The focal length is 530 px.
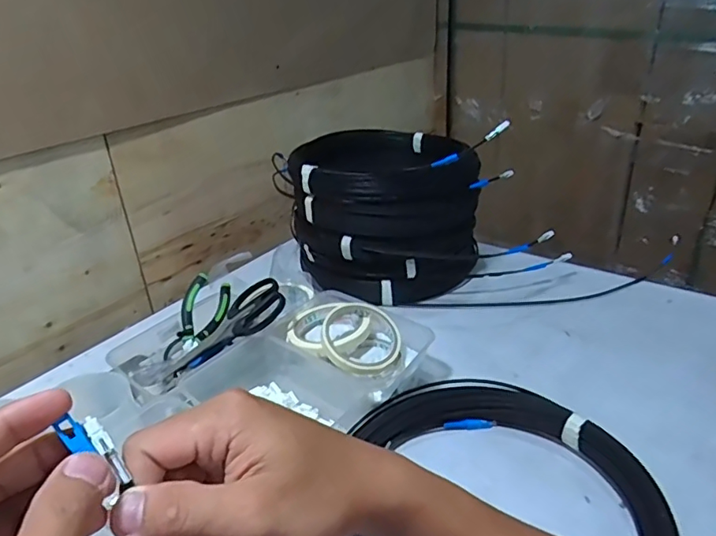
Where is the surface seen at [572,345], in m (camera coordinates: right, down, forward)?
(0.271, 0.098, 0.674)

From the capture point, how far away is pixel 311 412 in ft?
1.912

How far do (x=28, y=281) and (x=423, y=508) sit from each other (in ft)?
2.392

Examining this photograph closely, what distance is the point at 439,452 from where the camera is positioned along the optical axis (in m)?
0.535

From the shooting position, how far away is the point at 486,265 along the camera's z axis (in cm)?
84.7

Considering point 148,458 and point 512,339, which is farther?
point 512,339

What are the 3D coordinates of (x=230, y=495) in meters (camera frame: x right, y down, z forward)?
(-0.053, 0.094, 0.221)

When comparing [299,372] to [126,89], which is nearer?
[299,372]

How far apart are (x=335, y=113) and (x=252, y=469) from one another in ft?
3.466

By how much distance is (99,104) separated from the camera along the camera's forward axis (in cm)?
77.0

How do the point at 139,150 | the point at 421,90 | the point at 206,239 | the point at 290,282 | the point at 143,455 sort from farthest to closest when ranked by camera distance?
the point at 421,90 → the point at 206,239 → the point at 139,150 → the point at 290,282 → the point at 143,455

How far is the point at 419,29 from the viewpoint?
1.421 meters

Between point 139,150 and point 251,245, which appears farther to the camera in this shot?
point 251,245

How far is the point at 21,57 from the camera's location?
2.220 ft

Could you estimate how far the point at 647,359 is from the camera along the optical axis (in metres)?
0.640

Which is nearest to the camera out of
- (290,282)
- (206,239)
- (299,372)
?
(299,372)

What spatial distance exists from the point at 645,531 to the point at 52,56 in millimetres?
841

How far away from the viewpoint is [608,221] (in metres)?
1.327

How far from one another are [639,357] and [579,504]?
0.238 metres

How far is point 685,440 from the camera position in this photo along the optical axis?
1.726 ft

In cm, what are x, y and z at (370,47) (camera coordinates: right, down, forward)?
(3.4, -61.7, 149.6)

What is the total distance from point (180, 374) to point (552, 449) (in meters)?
0.422

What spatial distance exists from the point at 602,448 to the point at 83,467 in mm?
438
